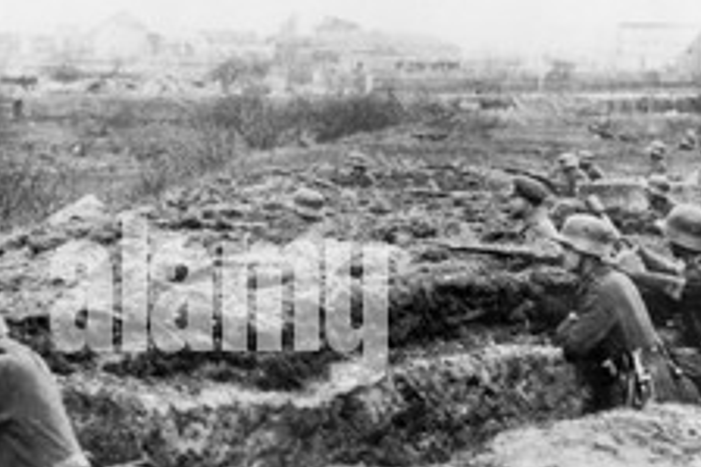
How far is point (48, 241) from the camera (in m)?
7.63
